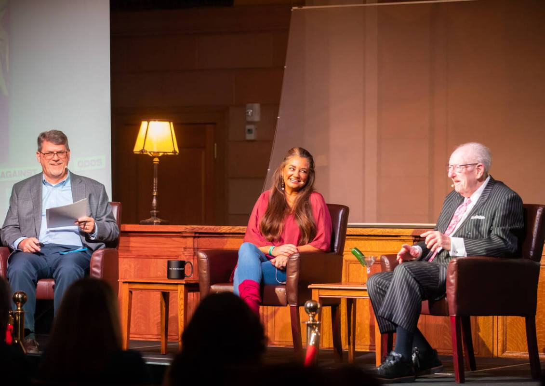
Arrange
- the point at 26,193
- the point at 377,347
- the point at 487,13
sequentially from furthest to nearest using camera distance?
the point at 487,13 > the point at 26,193 > the point at 377,347

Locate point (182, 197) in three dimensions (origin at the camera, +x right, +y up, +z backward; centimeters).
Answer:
(-92, -5, -1480)

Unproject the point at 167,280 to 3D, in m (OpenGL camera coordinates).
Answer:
(-0.54, -0.45, -7.46)

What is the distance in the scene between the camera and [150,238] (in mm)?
8977

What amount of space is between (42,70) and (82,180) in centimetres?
253

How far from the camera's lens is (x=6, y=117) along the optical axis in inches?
400

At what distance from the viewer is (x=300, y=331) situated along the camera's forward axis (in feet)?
22.6

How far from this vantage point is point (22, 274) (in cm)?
700

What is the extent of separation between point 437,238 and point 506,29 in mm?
3853

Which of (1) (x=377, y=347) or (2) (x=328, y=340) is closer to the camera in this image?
(1) (x=377, y=347)

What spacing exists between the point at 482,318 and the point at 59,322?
5.74 metres

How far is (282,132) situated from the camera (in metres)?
10.1

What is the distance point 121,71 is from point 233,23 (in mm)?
1347

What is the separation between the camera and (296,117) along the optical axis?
10.2m

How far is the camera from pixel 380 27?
408 inches

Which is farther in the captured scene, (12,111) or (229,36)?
(229,36)

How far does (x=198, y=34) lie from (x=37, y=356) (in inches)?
455

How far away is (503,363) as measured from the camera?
7551 mm

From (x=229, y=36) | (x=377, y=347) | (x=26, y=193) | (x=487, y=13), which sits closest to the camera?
(x=377, y=347)

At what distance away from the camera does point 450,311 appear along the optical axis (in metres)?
6.11

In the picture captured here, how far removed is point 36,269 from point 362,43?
13.0 feet

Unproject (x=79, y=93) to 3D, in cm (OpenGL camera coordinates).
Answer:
(-136, 70, -1023)

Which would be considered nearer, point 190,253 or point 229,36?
point 190,253
